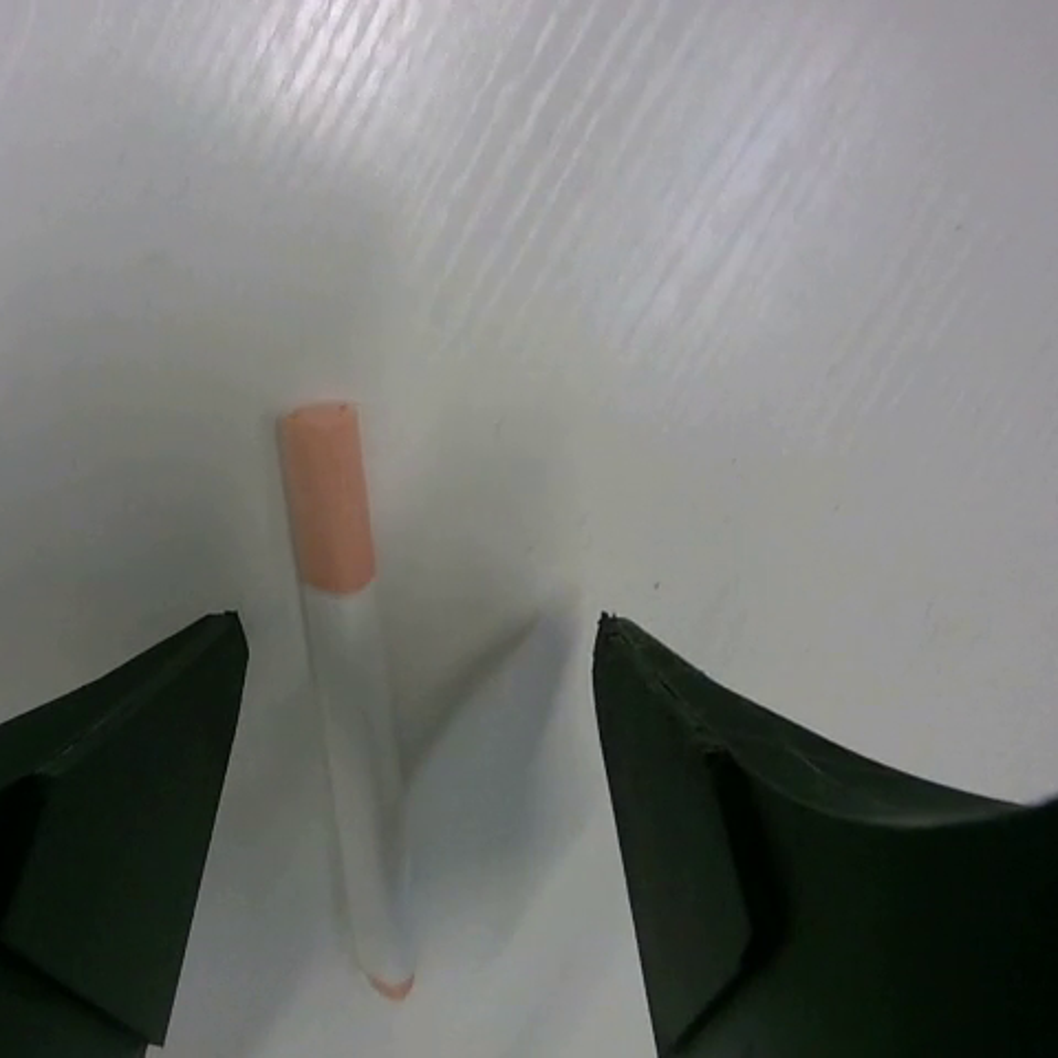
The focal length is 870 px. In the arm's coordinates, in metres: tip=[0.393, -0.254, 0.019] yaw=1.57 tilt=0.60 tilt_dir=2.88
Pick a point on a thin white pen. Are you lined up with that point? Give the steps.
Thin white pen: pixel (360, 772)
Spot straight below the gripper: (404, 620)
Offset right in the image ≈ -0.009 m
Offset up in the image ≈ -0.032 m
Image right, in the arm's axes = (cos(yaw), sin(yaw)) = (cos(1.57), sin(1.57)) = (0.001, 1.000)
Image up, in the arm's axes = (-sin(yaw), cos(yaw)) = (-1.000, 0.001)
Move = offset right × image right + offset up × image up = -0.009 × (0.001, 1.000) + (-0.032) × (-1.000, 0.001) = (0.032, -0.009) m
Goal = tip + move = (0.393, -0.254) + (0.032, -0.009) = (0.425, -0.263) m
Distance to move = √(0.032² + (-0.009)²) = 0.033 m
Lined up (within 0.02 m)? 0.033 ≥ 0.02, so no
